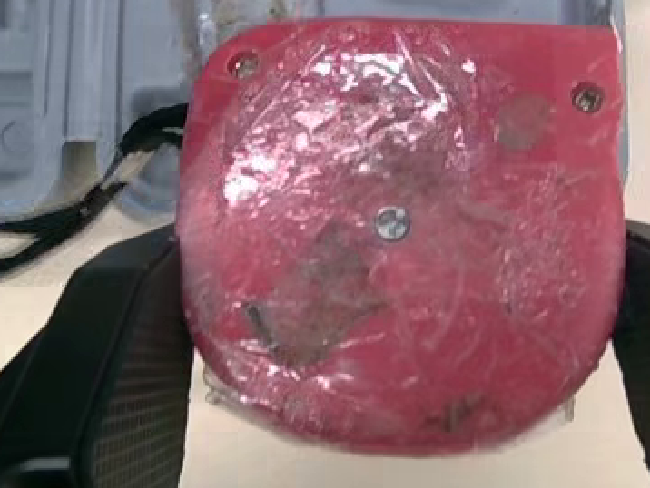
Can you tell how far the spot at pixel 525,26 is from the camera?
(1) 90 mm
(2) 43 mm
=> 1
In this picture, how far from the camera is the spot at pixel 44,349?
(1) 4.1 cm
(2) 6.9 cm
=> 2
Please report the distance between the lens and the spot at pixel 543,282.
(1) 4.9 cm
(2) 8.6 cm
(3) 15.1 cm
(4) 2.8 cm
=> 2
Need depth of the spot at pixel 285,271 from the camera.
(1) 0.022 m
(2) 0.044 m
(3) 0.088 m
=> 3
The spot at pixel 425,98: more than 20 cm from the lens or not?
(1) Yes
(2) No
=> 2
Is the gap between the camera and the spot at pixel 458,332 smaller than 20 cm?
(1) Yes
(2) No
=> 1
